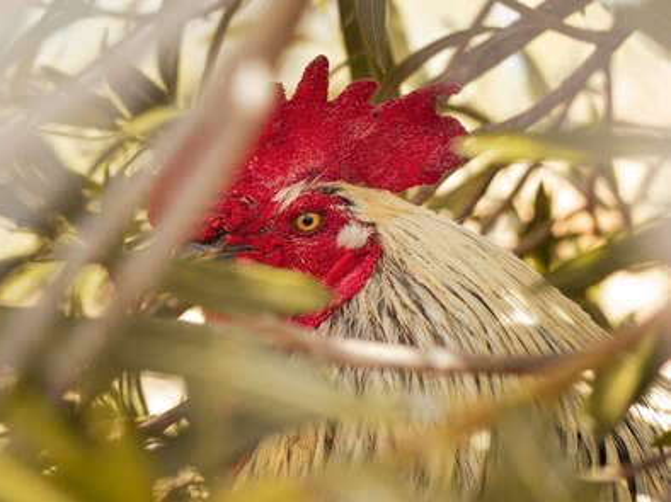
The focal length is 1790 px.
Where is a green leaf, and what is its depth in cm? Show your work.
Location: (244, 371)
Edges: (128, 334), (404, 416)
Apparent size = sqrt((404 - 128)^2 + (416 - 334)^2) = 288 px
Actual size ≈ 10.4 cm
Depth = focal length * actual size / apparent size = 1790 * 10.4 / 288 = 64.6 cm
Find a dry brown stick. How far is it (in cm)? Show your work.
Location: (397, 354)
Edges: (237, 324), (571, 358)
Apparent size = sqrt((571 - 237)^2 + (358 - 324)^2) = 336 px
Actual size ≈ 10.9 cm
Depth = focal length * actual size / apparent size = 1790 * 10.9 / 336 = 58.1 cm
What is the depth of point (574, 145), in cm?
73.5
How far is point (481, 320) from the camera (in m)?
0.88
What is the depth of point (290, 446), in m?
0.89
